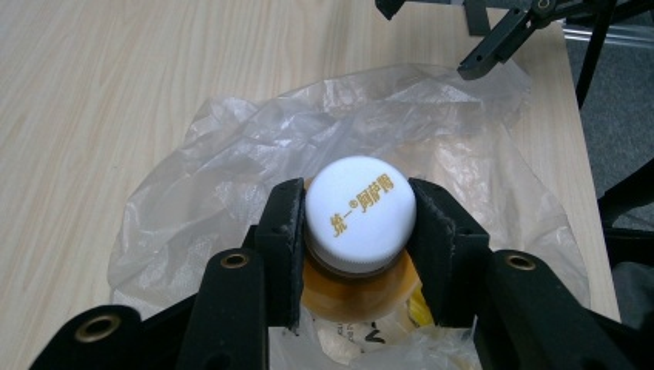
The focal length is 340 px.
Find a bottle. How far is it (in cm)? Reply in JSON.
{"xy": [360, 273], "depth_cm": 9.4}
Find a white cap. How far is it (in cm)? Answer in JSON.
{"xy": [360, 204], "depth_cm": 9.2}
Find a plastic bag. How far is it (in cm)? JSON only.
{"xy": [409, 116], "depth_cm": 25.9}
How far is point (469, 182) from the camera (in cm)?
26.2
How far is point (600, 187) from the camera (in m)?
0.914
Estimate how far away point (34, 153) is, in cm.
27.6
